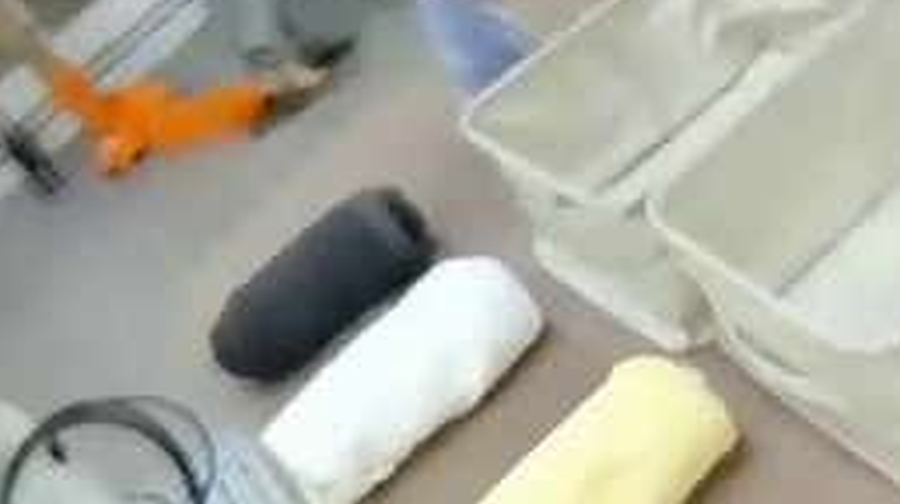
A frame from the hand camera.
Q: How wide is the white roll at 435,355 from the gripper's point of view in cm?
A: 8.5 cm
